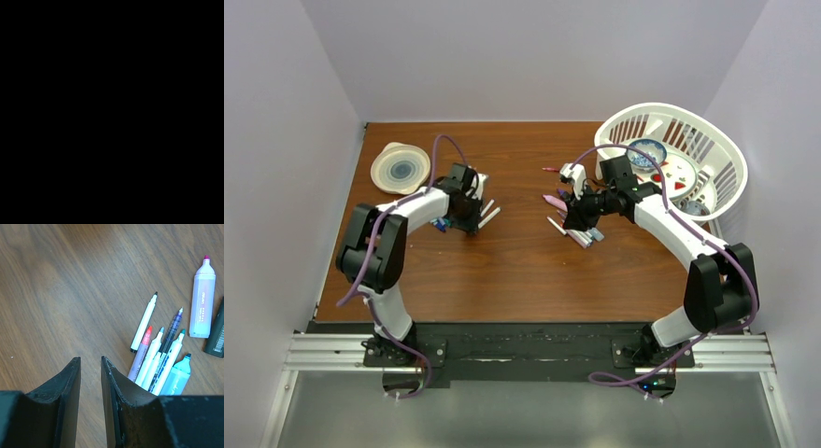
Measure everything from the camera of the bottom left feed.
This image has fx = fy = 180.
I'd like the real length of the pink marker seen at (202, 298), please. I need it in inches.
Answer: I'd say 4.1 inches.
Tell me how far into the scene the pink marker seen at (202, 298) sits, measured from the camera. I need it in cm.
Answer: Its depth is about 22.5 centimetres.
